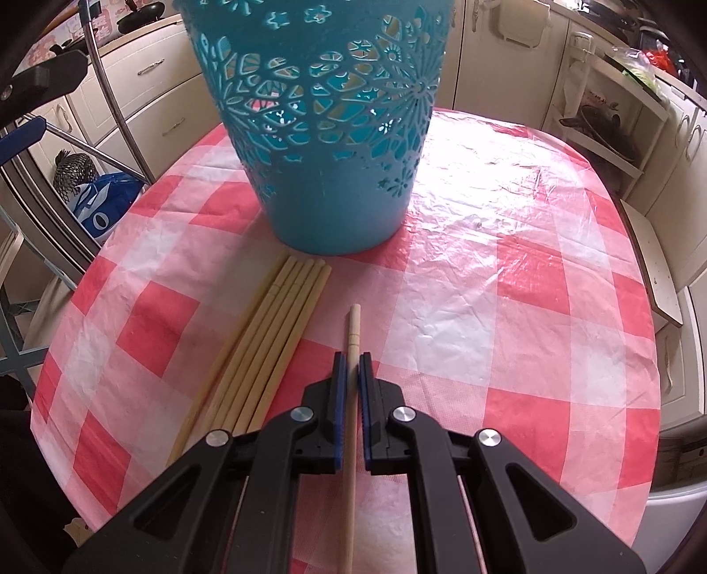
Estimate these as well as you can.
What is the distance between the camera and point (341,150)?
approximately 98mm
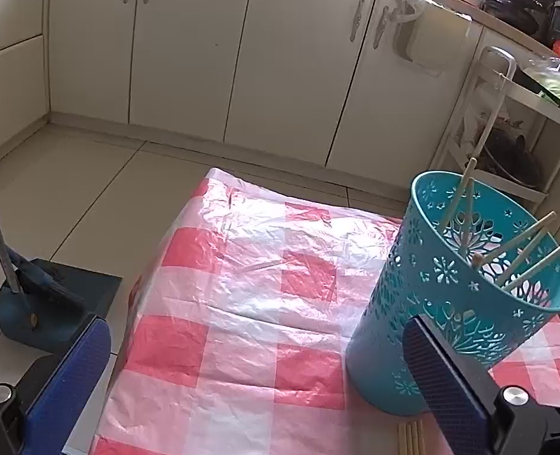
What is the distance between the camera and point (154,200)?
approximately 1082mm
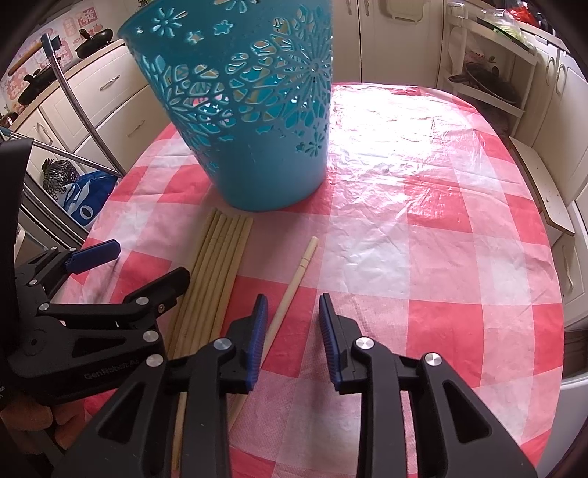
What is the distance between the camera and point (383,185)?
approximately 169mm
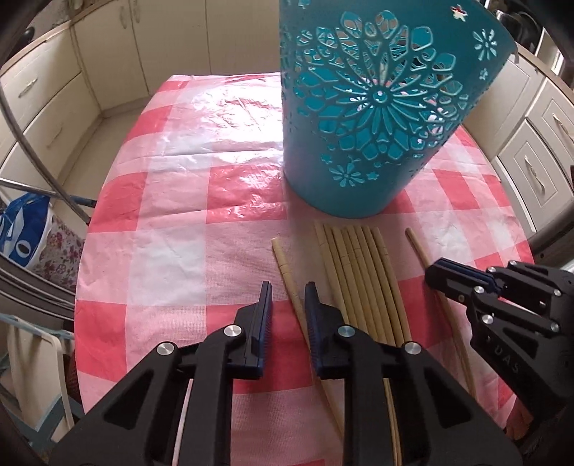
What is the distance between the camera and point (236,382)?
approximately 103mm
